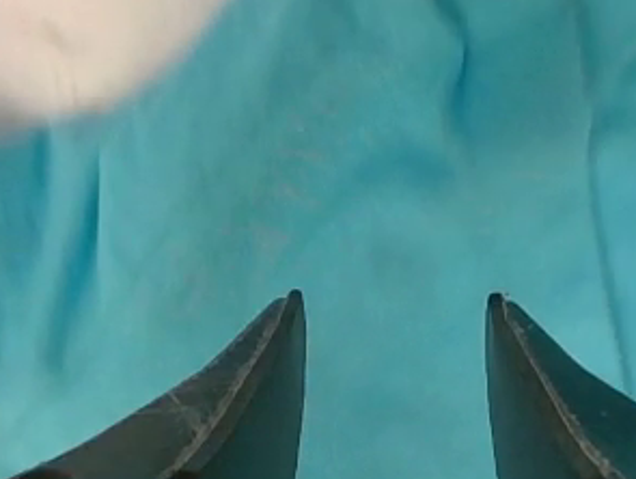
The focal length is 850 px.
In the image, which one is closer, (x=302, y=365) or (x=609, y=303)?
(x=302, y=365)

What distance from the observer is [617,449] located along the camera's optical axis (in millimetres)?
81

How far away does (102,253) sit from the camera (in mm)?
226

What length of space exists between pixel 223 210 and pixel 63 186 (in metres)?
0.042

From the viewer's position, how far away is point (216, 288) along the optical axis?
22.4cm

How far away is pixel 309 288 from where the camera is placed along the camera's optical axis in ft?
0.715

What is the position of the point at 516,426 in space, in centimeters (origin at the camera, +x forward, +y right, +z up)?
(10.9, 2.6, -2.4)

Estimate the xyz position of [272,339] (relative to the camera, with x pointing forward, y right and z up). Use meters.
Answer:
(0.124, -0.006, -0.014)

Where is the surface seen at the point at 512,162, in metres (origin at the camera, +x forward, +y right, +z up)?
(0.196, 0.046, 0.018)

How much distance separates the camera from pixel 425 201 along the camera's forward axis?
0.203 m

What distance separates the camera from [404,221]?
0.676ft

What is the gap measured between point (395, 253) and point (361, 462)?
0.198 feet

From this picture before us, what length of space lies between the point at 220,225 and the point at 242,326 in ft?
0.092

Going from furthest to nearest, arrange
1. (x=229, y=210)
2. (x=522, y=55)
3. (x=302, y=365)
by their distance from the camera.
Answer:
(x=229, y=210) > (x=522, y=55) > (x=302, y=365)

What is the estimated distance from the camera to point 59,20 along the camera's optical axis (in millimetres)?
214

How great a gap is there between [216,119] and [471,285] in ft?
0.246

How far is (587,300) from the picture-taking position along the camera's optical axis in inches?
7.95

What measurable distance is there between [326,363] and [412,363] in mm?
23

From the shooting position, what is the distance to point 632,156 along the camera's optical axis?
0.189 m

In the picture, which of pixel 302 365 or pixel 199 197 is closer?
pixel 302 365

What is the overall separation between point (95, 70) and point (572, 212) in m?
0.123

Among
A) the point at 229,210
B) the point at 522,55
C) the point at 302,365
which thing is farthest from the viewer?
the point at 229,210
